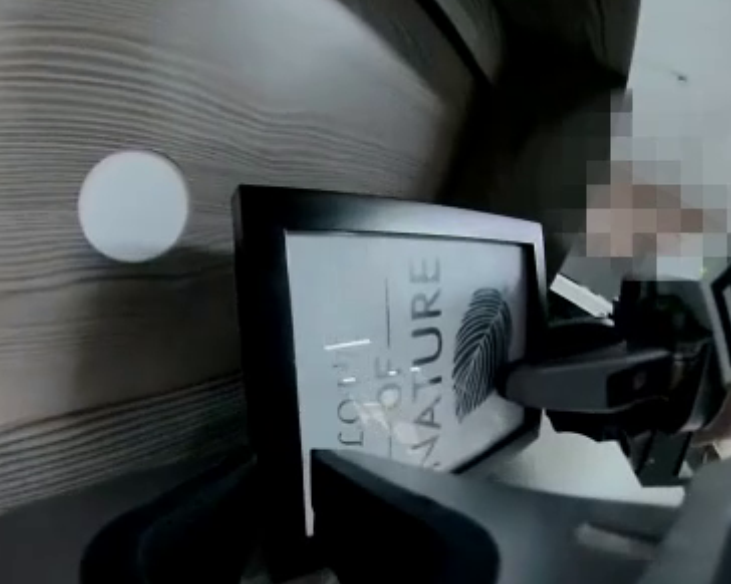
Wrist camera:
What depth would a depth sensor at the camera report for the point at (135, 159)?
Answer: Depth: 8.9cm.
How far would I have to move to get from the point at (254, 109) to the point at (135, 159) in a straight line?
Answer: Approximately 5.9cm.
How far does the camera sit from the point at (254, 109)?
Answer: 12.1cm.
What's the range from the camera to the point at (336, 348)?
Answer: Approximately 11.5cm.
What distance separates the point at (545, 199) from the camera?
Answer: Looks like 28.0cm.
